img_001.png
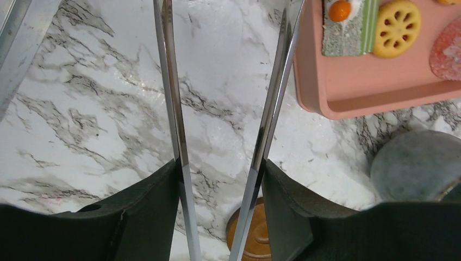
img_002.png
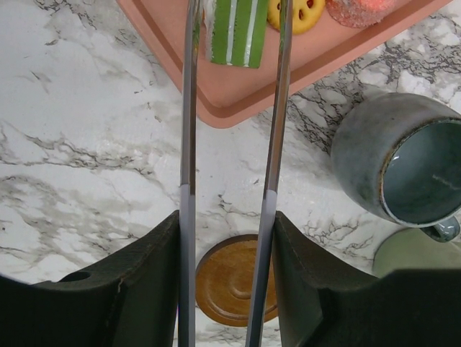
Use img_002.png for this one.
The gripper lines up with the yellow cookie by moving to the right.
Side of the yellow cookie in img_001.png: right.
